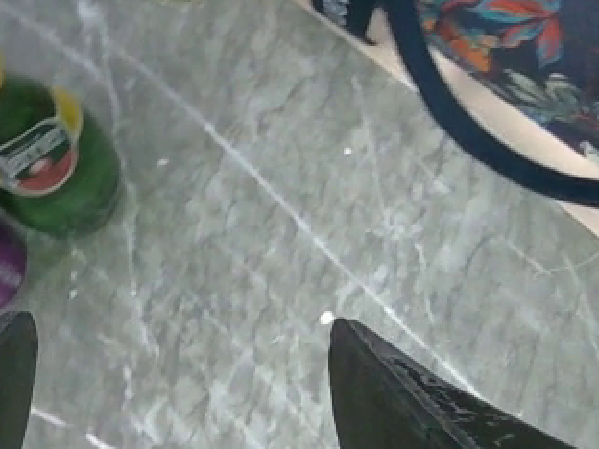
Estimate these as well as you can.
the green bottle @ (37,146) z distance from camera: 30.8 cm
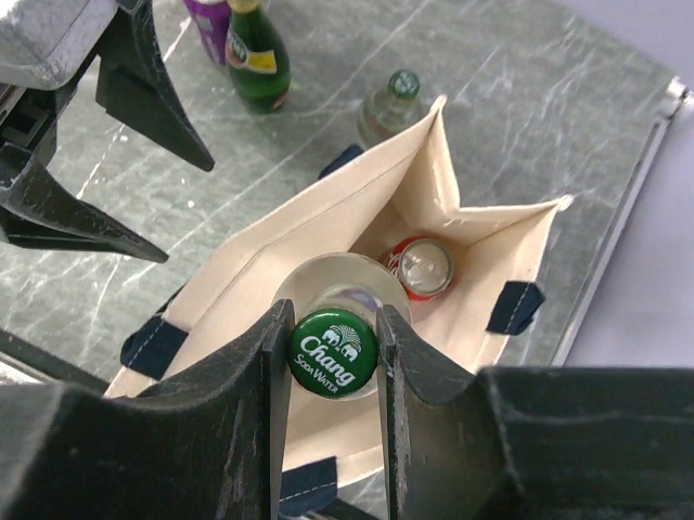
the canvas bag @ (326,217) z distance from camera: 31.2 cm
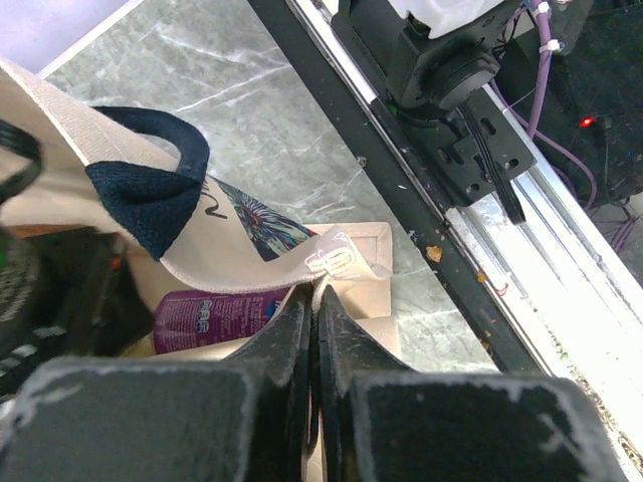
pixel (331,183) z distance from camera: 33.9 cm
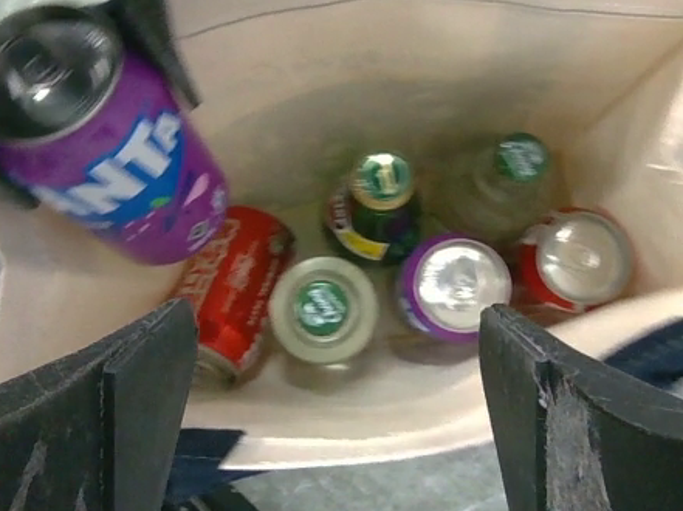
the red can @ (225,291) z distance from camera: 37.5 cm
